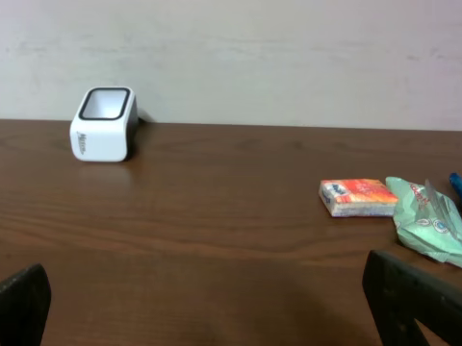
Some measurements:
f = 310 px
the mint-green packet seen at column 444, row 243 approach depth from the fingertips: 17.4 cm.
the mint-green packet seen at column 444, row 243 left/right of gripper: Right.
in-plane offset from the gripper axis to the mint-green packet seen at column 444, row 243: 23.7 cm right; 11.7 cm down.
